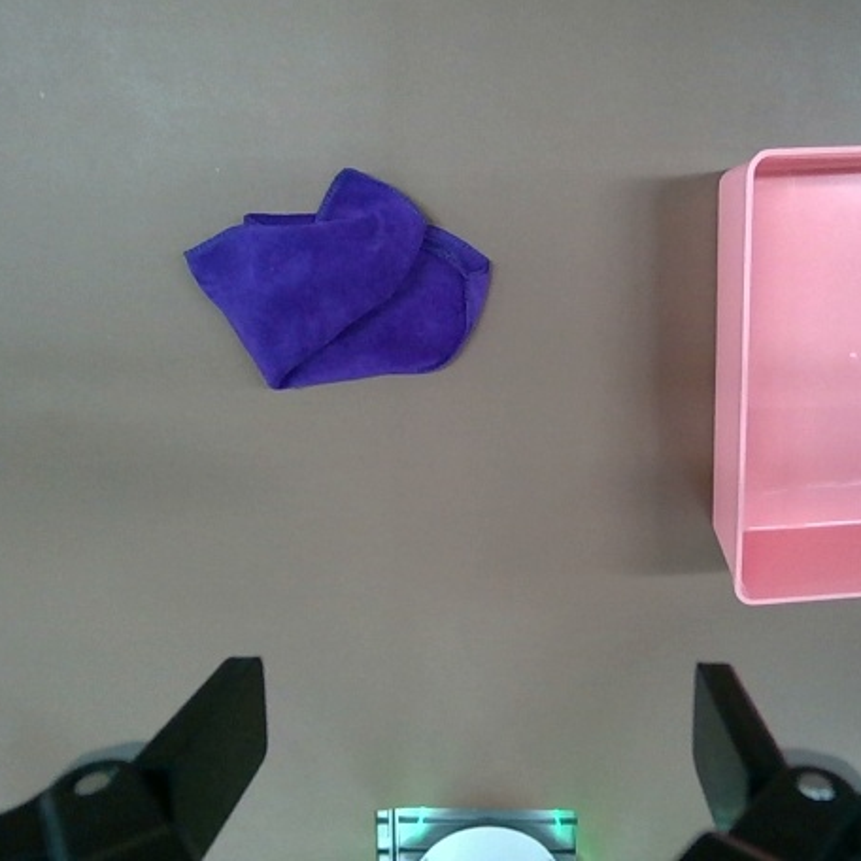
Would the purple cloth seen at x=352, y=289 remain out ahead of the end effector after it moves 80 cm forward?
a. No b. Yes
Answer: a. No
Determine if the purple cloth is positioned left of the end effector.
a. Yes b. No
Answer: a. Yes
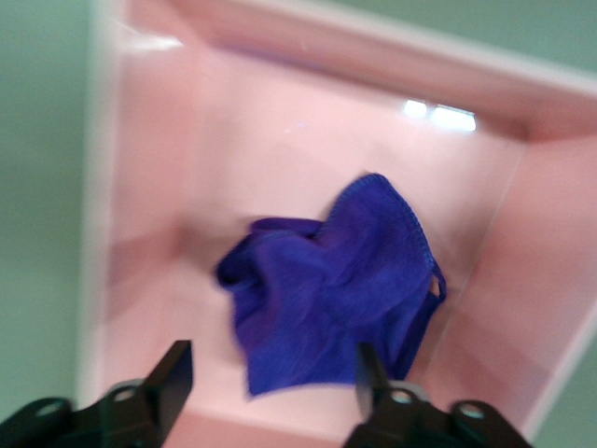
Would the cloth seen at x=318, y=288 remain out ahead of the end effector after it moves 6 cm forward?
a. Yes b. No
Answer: a. Yes
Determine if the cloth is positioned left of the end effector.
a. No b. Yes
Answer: a. No
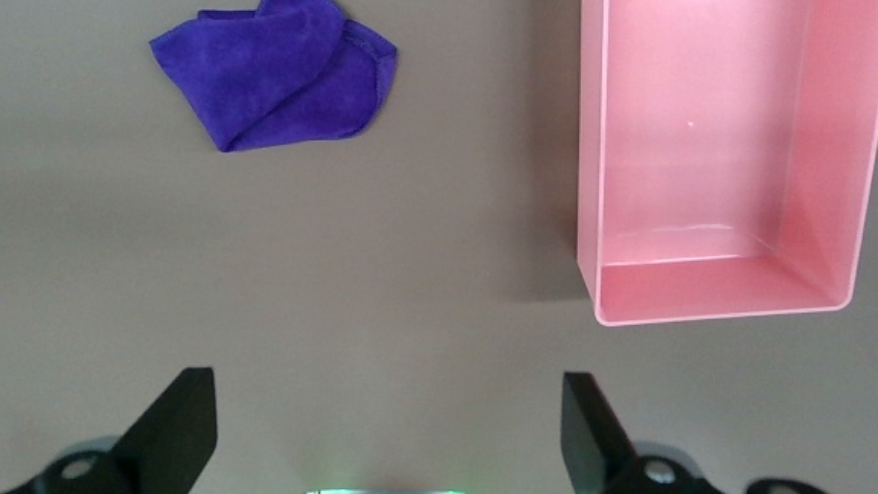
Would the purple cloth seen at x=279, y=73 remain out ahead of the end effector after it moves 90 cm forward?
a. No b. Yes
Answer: a. No
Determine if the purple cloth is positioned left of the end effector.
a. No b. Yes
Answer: b. Yes
